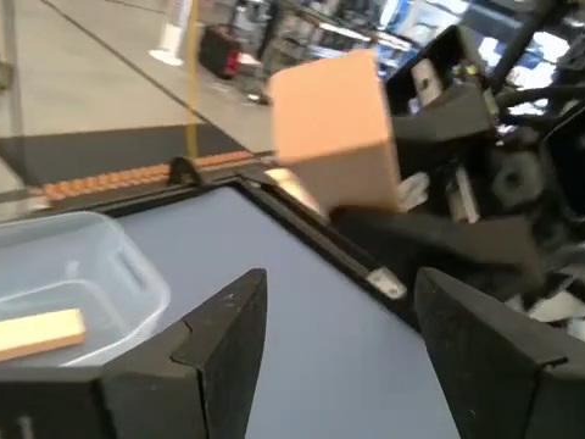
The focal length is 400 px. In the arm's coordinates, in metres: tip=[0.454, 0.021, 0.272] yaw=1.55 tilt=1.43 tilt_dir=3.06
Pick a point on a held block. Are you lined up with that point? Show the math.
Held block: pixel (329, 122)
Where the gripper would land if it went straight down: below the picture
Gap right in the picture ≈ -0.020 m
Gap up in the picture ≈ 0.017 m
Picture right, in the arm's axes = (cos(yaw), sin(yaw)) = (cos(1.55), sin(1.55)) = (0.021, 1.000)
Picture up, in the arm's axes = (-sin(yaw), cos(yaw)) = (-1.000, 0.021)
Move = gap right · picture right + gap up · picture up = -0.020 · (0.021, 1.000) + 0.017 · (-1.000, 0.021) = (-0.017, -0.020) m
New position = tip + move = (0.454, 0.021) + (-0.017, -0.020) = (0.437, 0.001) m
Length of the move = √((-0.017)² + (-0.020)²) = 0.026 m
Lined up (within 0.02 m)? 0.026 ≥ 0.02, so no
